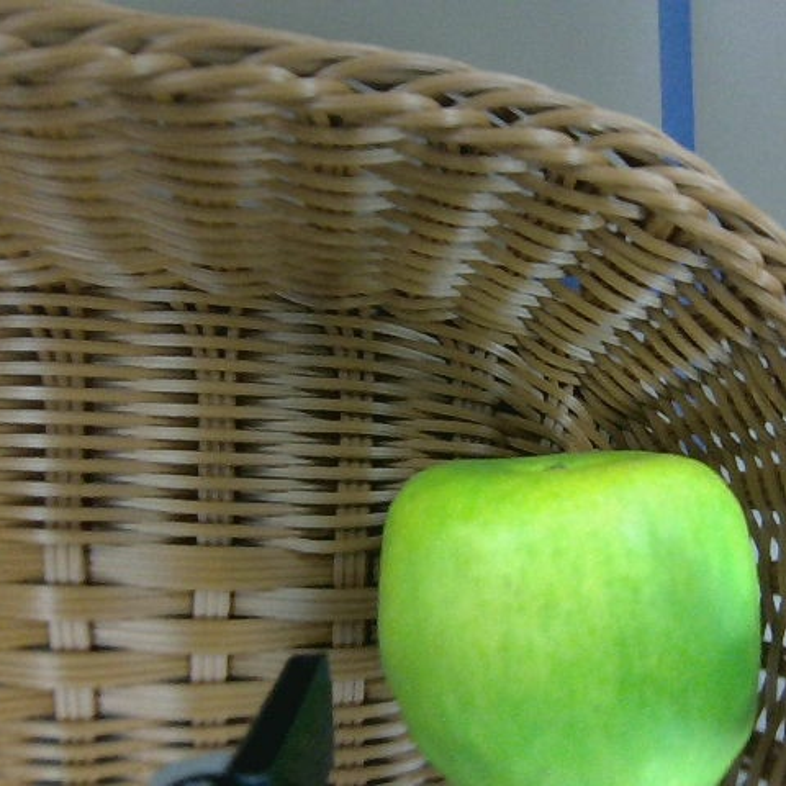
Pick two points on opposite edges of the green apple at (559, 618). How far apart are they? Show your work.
Real span ≈ 8.2 cm
Endpoints: (380, 618), (758, 618)
Span in pixels = 758 - 380 = 378 px
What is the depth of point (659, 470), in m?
0.166
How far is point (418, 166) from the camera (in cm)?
15.5
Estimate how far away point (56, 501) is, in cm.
18.0
